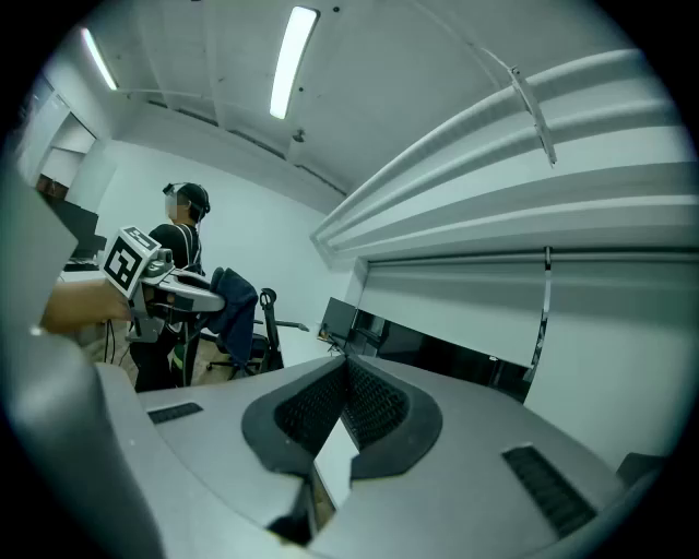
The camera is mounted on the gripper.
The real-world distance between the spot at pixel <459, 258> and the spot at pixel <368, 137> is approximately 1.86 metres.
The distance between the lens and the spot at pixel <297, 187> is 2.50 metres.
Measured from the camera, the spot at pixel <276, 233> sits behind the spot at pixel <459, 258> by 1.22 metres.
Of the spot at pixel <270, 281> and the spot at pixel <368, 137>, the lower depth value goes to the spot at pixel <368, 137>.
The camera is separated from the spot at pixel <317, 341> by 1.64 metres.
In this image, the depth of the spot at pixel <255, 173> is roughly 2.12 metres.
